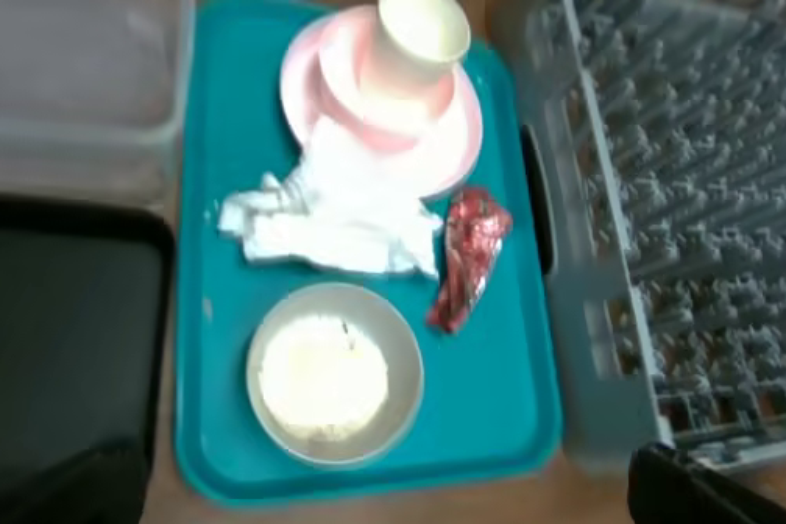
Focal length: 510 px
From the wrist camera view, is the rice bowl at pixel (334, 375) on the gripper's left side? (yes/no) yes
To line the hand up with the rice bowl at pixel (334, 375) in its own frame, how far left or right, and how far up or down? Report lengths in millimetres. left: 41 mm, down: 151 mm
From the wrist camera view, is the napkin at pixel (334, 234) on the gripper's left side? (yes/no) yes
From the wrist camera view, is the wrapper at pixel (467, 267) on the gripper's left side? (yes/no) no
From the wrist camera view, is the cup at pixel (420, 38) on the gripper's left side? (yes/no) no
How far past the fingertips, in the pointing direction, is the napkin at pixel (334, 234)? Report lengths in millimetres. approximately 293 mm
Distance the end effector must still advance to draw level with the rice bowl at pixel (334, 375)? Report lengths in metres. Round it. approximately 0.23 m
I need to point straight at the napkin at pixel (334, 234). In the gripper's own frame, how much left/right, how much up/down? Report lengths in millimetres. left: 43 mm, down: 66 mm
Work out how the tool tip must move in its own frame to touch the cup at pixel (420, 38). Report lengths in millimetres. right: 22 mm, up: 70 mm, forward: 350 mm
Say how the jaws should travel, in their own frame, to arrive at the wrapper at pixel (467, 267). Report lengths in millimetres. right: 62 mm, down: 99 mm, forward: 306 mm
